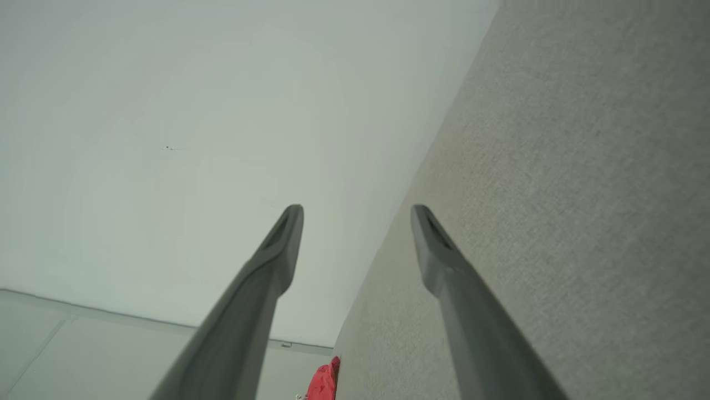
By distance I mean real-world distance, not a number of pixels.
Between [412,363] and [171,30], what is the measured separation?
2.293 feet

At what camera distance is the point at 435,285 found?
8.3 cm

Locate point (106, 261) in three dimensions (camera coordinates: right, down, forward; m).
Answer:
(-0.824, 0.216, 0.874)

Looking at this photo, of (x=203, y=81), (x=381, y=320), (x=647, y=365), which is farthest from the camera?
(x=203, y=81)

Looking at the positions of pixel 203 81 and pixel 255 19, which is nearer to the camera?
pixel 255 19

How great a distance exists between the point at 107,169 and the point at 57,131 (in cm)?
14.0

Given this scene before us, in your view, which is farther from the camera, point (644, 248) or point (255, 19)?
point (255, 19)

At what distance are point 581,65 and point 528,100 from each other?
1.77 inches

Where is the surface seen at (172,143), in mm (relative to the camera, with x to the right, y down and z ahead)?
(-439, -131, 646)

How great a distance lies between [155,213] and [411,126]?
743 millimetres

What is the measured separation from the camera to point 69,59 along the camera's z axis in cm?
54.7

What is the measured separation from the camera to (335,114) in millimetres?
599

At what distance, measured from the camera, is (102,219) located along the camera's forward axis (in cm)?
77.6

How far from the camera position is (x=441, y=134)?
38.9cm

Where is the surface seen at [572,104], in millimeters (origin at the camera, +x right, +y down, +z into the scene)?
(151, -64, 182)

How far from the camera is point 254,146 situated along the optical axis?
2.113 feet

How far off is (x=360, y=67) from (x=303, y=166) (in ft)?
0.858

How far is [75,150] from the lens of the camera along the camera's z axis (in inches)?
26.02

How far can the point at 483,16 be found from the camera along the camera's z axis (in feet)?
1.615

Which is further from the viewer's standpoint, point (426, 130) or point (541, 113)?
point (426, 130)

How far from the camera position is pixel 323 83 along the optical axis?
56.5 cm

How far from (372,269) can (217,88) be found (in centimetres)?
50.0

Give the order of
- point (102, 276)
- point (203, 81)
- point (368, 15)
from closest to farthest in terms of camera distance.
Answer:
point (368, 15)
point (203, 81)
point (102, 276)
